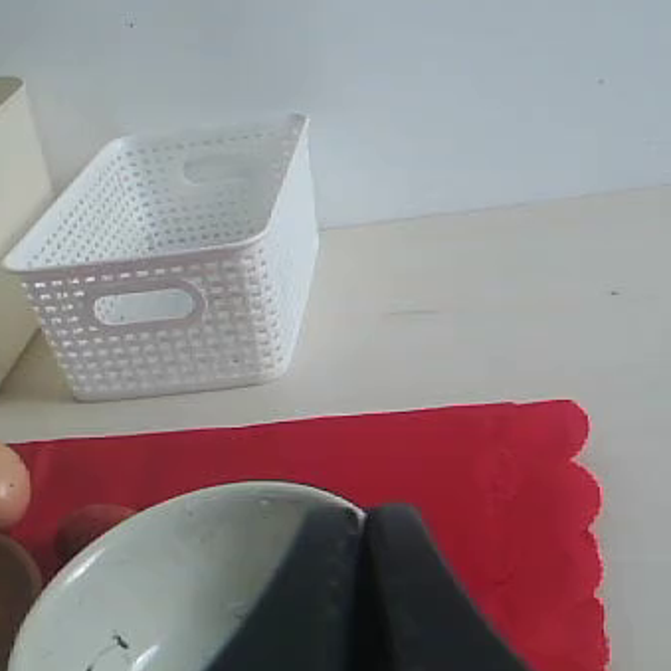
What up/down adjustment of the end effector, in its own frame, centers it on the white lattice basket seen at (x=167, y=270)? down by 0.085 m
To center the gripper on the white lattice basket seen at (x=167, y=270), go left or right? left
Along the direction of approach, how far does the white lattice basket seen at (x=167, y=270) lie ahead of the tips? 0.374 m
